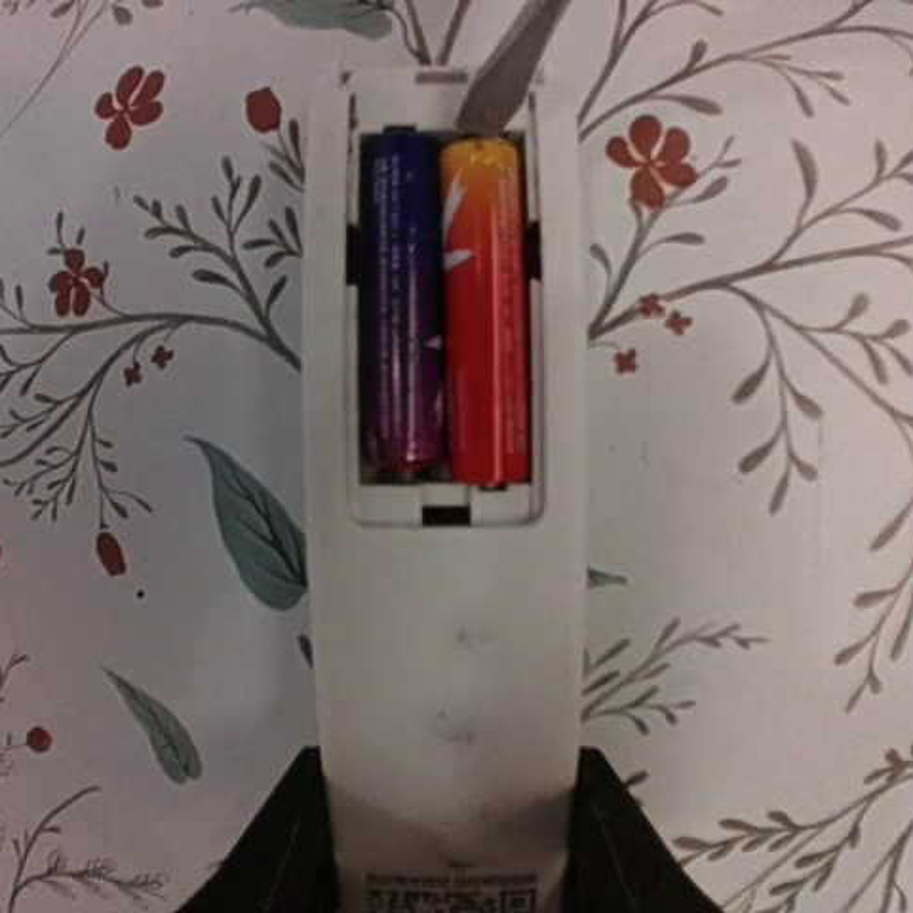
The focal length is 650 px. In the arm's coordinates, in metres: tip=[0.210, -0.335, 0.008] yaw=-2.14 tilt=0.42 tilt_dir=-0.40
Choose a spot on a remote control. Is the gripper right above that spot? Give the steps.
Remote control: pixel (444, 647)
Where the gripper would land: (449, 777)
Gap right in the picture ≈ 0.000 m
Gap up in the picture ≈ 0.027 m
Picture right, in the arm's axes = (cos(yaw), sin(yaw)) = (cos(-2.14), sin(-2.14)) = (-0.539, -0.842)
Picture up, in the arm's axes = (-sin(yaw), cos(yaw)) = (0.842, -0.539)
Move = gap right × picture right + gap up × picture up = 0.000 × (-0.539, -0.842) + 0.027 × (0.842, -0.539) = (0.023, -0.015) m
Target = tip + move = (0.210, -0.335) + (0.023, -0.015) = (0.233, -0.350) m
Length of the move = √(0.023² + (-0.015)²) = 0.027 m
Lined up (within 0.02 m)? 0.027 ≥ 0.02, so no
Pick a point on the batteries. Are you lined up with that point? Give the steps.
Batteries: pixel (446, 305)
Where the gripper would land: (449, 777)
Gap right in the picture ≈ 0.001 m
Gap up in the picture ≈ 0.069 m
Picture right, in the arm's axes = (cos(yaw), sin(yaw)) = (cos(-2.14), sin(-2.14)) = (-0.539, -0.842)
Picture up, in the arm's axes = (-sin(yaw), cos(yaw)) = (0.842, -0.539)
Move = gap right × picture right + gap up × picture up = 0.001 × (-0.539, -0.842) + 0.069 × (0.842, -0.539) = (0.058, -0.038) m
Target = tip + move = (0.210, -0.335) + (0.058, -0.038) = (0.268, -0.373) m
Length of the move = √(0.058² + (-0.038)²) = 0.069 m
Lined up (within 0.02 m)? 0.069 ≥ 0.02, so no
